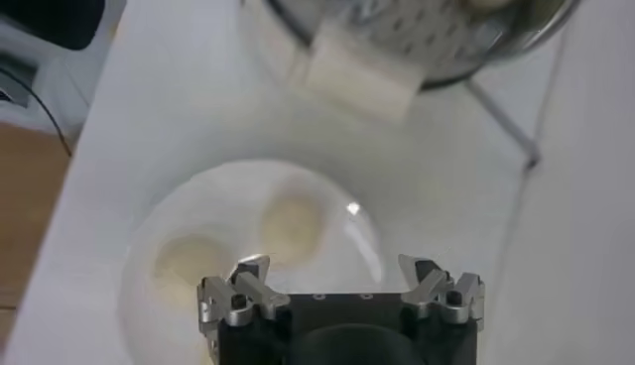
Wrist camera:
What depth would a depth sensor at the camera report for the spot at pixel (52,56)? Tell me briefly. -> The spot at pixel (52,56) lies at roughly 30.1 inches from the camera.
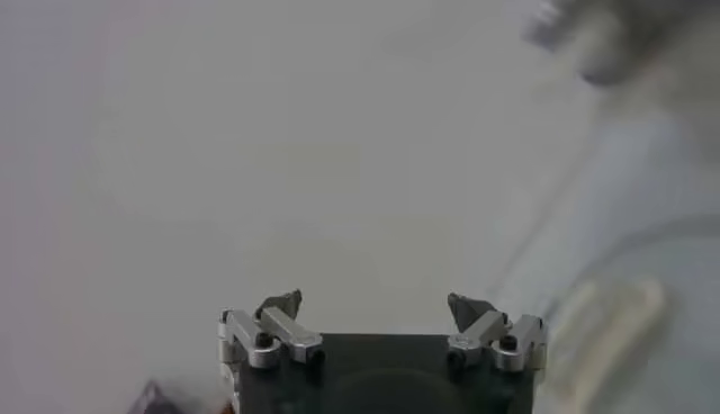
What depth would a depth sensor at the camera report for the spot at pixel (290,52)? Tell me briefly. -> The spot at pixel (290,52) lies at roughly 26.7 inches from the camera.
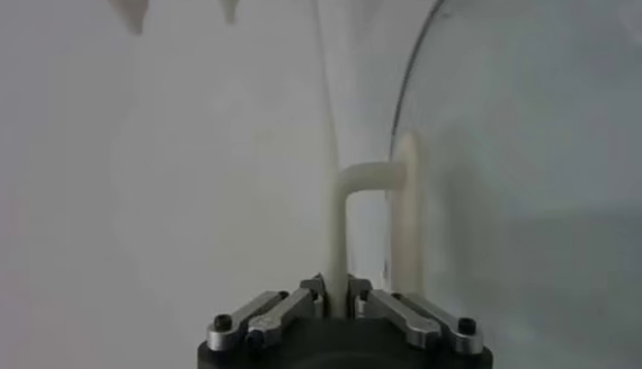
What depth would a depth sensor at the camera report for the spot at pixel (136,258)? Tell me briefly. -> The spot at pixel (136,258) lies at roughly 20.3 inches from the camera.
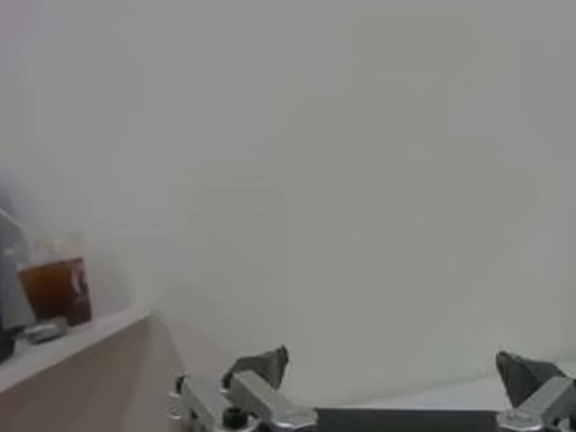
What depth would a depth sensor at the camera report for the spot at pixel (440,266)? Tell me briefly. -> The spot at pixel (440,266) lies at roughly 27.8 inches from the camera.
